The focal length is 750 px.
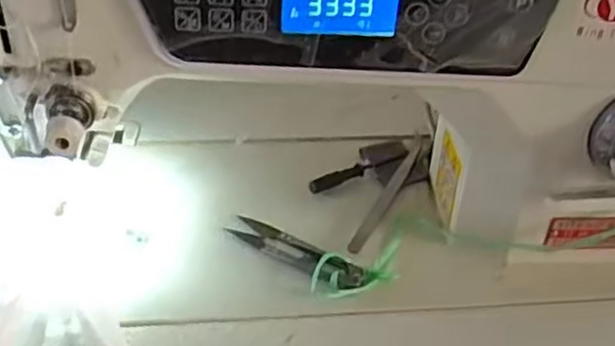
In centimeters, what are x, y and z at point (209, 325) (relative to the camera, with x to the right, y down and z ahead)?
(-5.5, 8.6, 42.5)

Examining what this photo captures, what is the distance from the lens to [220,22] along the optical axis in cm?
36.1

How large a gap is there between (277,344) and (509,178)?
0.167 meters

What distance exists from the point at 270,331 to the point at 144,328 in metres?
0.070

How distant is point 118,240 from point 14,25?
6.31 inches

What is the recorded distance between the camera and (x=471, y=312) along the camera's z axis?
0.443 m

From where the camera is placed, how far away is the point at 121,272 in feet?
1.493

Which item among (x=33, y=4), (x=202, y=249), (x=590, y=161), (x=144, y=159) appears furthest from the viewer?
(x=144, y=159)

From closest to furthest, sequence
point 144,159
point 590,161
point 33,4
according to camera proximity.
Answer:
point 33,4
point 590,161
point 144,159

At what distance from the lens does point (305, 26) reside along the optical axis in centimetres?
36.8

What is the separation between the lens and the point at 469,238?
481 millimetres

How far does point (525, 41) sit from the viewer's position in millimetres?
376

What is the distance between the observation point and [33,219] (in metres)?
0.473

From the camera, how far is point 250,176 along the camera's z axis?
1.734ft

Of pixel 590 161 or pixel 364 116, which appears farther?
pixel 364 116

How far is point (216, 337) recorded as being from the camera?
0.421 m

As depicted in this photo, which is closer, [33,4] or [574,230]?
[33,4]

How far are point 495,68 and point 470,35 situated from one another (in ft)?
0.084

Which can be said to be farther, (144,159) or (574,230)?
(144,159)

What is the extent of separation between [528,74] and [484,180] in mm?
83

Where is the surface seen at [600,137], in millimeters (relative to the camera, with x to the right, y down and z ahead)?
(164, -20, 415)

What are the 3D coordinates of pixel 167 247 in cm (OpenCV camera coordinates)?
(-8.9, 4.7, 47.6)

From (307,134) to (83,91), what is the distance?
0.220 m
